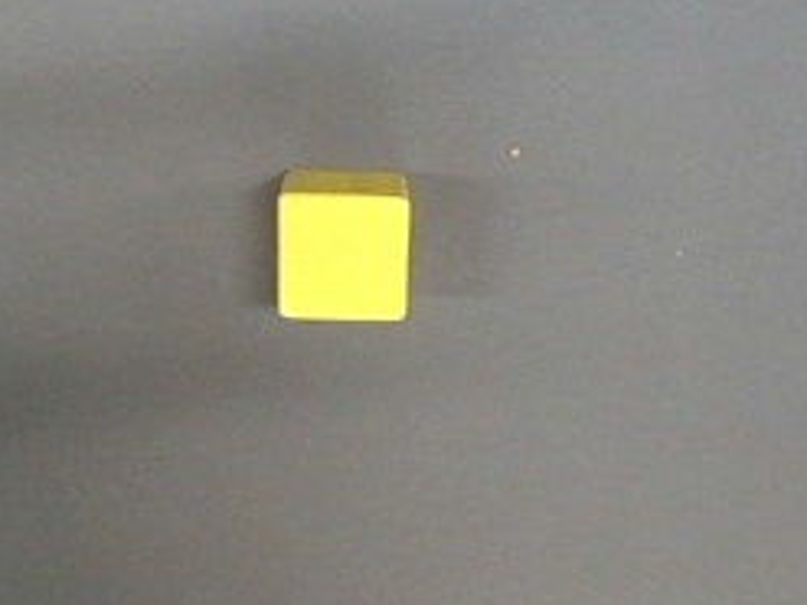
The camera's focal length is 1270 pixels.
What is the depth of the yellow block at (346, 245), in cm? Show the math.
Real size: about 4.9 cm
Endpoints: (279, 245), (406, 245)
Size in pixels = 406 - 279 = 127 px
Distance = focal length * real size / size in pixels = 1270 * 4.9 / 127 = 49.0 cm
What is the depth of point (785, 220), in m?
0.532
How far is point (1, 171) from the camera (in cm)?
52.6
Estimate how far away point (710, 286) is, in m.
0.542
